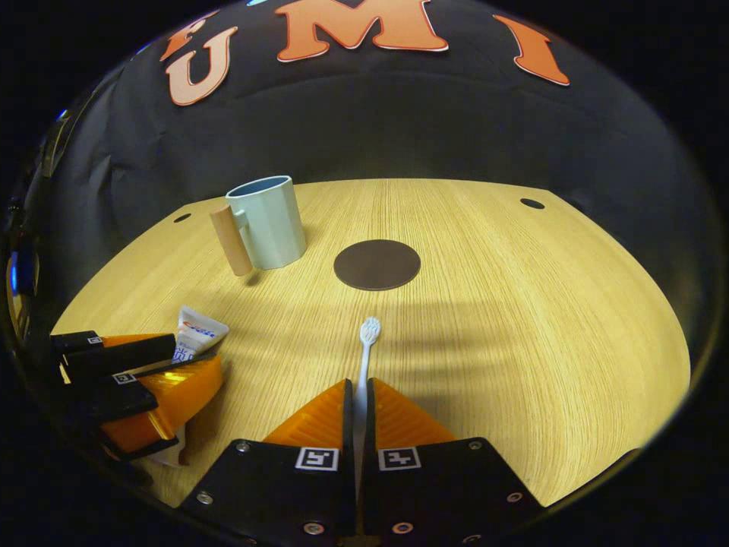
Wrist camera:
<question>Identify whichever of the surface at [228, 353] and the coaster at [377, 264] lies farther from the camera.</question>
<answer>The coaster at [377, 264]</answer>
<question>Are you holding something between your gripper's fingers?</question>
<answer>Yes, a toothbrush.</answer>
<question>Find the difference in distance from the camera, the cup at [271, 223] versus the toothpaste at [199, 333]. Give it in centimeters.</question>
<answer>About 6 cm</answer>
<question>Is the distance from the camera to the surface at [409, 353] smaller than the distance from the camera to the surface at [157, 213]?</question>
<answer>Yes</answer>
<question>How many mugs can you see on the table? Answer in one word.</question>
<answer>One</answer>
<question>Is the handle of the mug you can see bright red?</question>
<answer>No, the mug's handle is a tan, wood-like colour.</answer>
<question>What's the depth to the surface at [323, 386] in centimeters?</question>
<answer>About 15 cm</answer>
